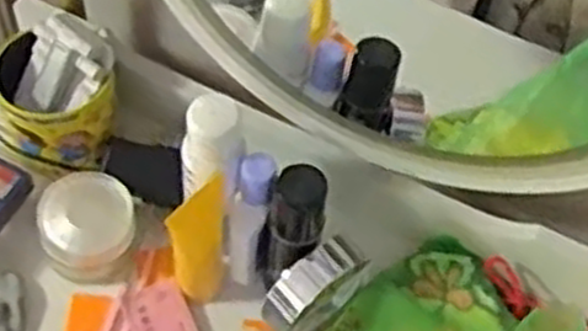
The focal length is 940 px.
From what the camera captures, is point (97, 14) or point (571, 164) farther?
point (97, 14)

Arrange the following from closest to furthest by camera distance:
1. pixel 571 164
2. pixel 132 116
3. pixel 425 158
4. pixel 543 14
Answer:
pixel 571 164 → pixel 425 158 → pixel 132 116 → pixel 543 14

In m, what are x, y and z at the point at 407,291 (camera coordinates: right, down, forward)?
(0.084, 0.092, 0.697)

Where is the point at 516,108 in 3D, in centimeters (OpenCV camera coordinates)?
(17.1, -4.4, 72.8)

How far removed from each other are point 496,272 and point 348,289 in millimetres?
108

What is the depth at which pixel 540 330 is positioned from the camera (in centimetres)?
56.9

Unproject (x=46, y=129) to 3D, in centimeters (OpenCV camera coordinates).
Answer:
(-18.1, -2.6, 69.1)

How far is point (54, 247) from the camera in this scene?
0.679 meters

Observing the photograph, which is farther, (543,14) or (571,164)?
(543,14)

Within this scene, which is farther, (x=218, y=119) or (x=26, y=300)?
(x=26, y=300)

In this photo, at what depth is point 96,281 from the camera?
70.5cm

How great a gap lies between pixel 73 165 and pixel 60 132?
1.73 inches

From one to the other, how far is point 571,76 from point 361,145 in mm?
172

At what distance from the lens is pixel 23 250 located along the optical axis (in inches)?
28.22

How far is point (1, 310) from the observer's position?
2.247 feet

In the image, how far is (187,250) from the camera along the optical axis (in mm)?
625

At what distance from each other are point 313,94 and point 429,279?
0.165 meters

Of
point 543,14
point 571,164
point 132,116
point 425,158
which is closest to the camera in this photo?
point 571,164

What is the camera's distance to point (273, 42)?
2.250ft

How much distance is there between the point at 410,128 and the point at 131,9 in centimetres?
25.1

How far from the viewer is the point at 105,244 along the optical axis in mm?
681

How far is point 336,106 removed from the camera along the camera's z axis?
2.359ft

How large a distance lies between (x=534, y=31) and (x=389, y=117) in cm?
34.2
